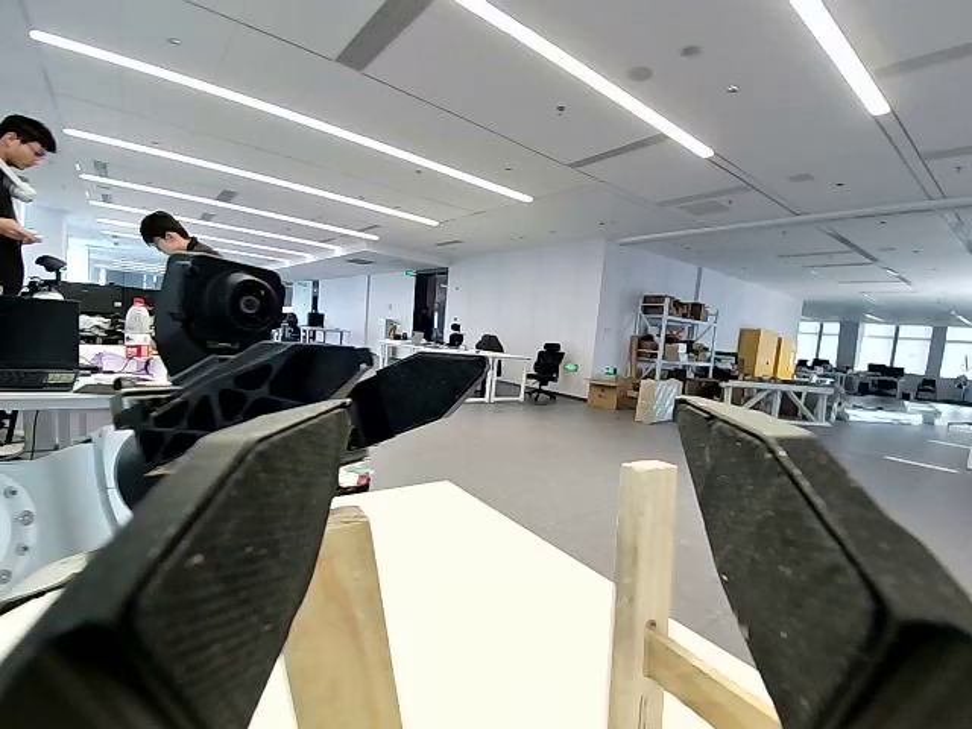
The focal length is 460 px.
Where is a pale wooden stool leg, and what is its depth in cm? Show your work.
Location: (632, 706)
Edge pixels: (615, 594), (670, 597)
Apparent size = sqrt((670 - 615)^2 + (597 - 594)^2) = 55 px
Real size ≈ 2.5 cm
Distance from the camera = focal length * real size / apparent size = 460 * 2.5 / 55 = 20.9 cm
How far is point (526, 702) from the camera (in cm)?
36.0
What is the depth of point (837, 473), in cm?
6.2
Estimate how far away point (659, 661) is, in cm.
21.2
